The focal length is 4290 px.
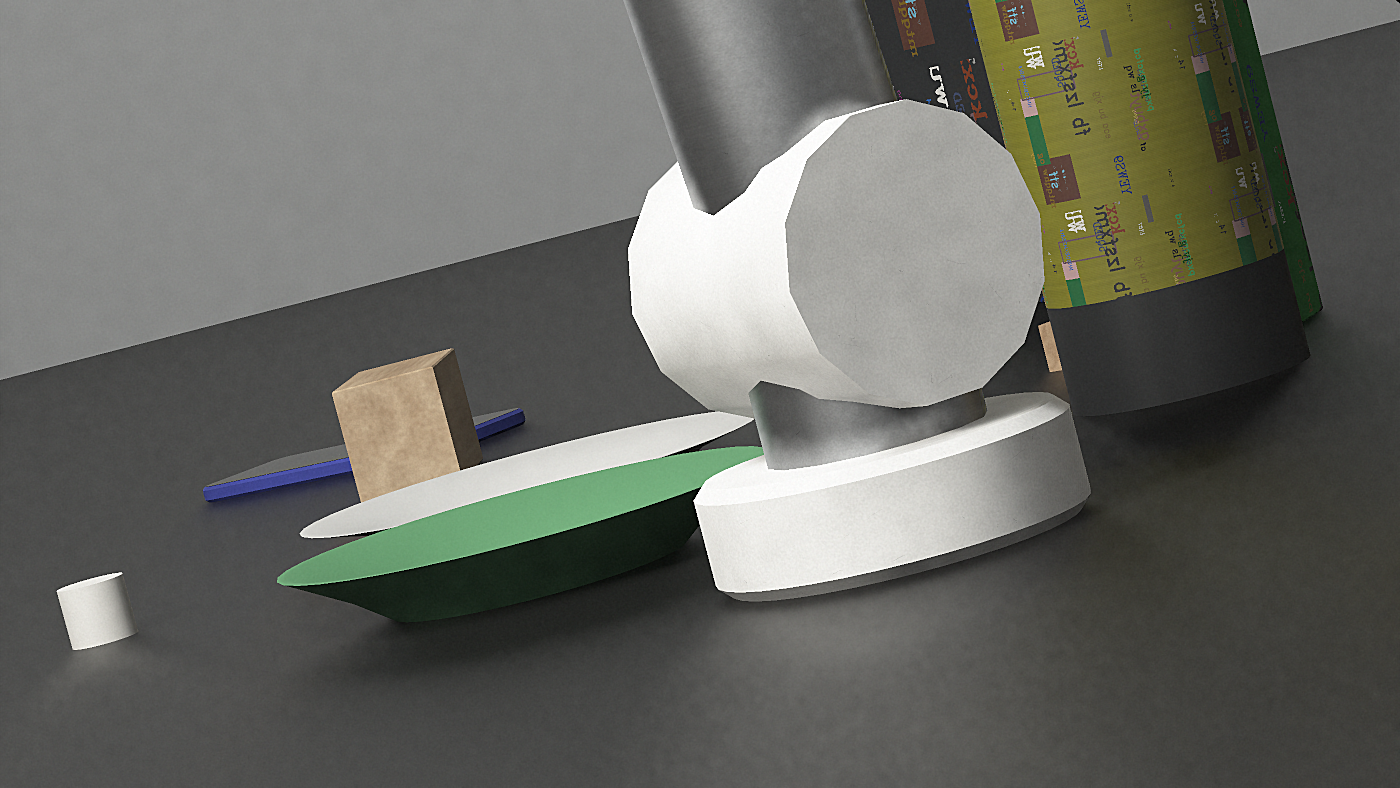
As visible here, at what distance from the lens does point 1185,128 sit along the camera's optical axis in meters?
1.504

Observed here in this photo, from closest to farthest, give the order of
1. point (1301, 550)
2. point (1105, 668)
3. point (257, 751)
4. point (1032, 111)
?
point (1105, 668) < point (1301, 550) < point (257, 751) < point (1032, 111)

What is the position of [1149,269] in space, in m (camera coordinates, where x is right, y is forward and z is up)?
(0.158, 1.506, 0.044)

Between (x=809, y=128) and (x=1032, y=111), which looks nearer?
(x=809, y=128)

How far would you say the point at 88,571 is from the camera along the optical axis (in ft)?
6.405

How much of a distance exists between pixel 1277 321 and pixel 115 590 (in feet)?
1.487

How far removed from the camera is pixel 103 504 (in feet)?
7.635

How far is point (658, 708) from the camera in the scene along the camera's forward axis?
1.128 m

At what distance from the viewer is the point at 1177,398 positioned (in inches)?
59.48

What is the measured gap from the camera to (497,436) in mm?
2104

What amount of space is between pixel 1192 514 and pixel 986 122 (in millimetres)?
841

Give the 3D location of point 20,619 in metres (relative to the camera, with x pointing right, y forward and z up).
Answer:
(-0.287, 1.812, -0.095)

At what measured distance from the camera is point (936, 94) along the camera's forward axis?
2083 mm

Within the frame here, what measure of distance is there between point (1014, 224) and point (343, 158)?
304.0 cm

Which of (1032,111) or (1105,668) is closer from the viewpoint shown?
(1105,668)

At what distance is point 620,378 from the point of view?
7.432 ft

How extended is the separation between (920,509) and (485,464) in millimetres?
562
